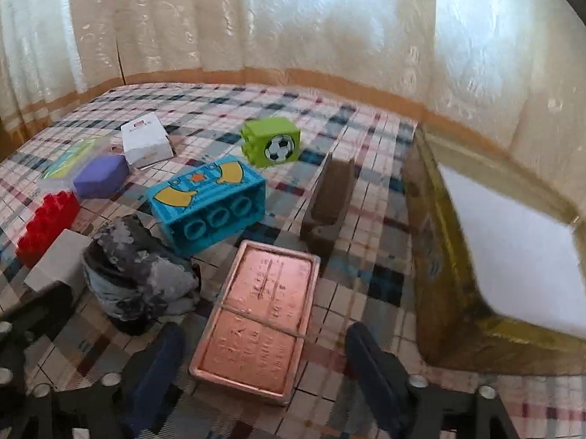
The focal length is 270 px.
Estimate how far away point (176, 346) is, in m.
0.098
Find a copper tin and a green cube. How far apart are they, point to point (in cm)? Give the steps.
Copper tin: pixel (249, 349), depth ≈ 10.5 cm
Green cube: pixel (273, 139), depth ≈ 19.4 cm
Difference in the image plane ≈ 13.1 cm
Depth difference = 19.4 - 10.5 = 8.9 cm
Total distance = sqrt(difference in the image plane^2 + depth difference^2) = sqrt(13.1^2 + 8.9^2) = 15.8 cm
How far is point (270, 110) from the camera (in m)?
0.297
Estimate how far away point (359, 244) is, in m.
0.161
